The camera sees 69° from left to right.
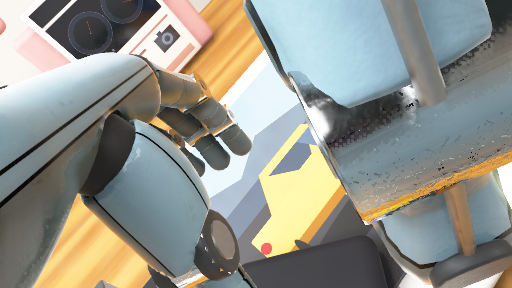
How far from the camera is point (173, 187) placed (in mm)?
108

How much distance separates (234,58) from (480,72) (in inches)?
28.99

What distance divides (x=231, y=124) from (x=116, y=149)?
133 mm

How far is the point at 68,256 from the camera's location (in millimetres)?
640

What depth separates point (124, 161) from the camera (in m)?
0.103

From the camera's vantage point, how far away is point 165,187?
0.348 ft

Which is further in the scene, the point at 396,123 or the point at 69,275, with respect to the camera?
the point at 69,275

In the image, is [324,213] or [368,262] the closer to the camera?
[368,262]

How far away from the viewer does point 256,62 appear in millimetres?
652

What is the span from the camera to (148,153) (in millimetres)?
105

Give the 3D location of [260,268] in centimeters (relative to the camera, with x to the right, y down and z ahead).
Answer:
(0.4, 10.7, 32.2)

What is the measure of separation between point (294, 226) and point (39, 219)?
1.076 ft

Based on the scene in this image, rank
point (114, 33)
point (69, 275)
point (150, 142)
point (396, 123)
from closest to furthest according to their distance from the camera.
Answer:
point (396, 123) → point (150, 142) → point (69, 275) → point (114, 33)

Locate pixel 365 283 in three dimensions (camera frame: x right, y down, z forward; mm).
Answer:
(80, 101, 272)

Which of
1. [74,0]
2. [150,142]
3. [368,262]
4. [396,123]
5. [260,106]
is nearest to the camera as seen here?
[396,123]

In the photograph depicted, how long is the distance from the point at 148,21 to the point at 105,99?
0.740 metres

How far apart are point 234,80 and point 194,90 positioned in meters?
0.501

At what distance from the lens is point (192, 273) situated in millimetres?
117

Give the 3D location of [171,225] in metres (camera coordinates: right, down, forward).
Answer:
(-0.025, 0.024, 0.109)

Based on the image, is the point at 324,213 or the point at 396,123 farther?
the point at 324,213

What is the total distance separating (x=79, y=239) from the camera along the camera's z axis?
654 millimetres

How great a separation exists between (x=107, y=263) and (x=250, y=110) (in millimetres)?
313

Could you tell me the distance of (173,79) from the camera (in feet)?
0.555
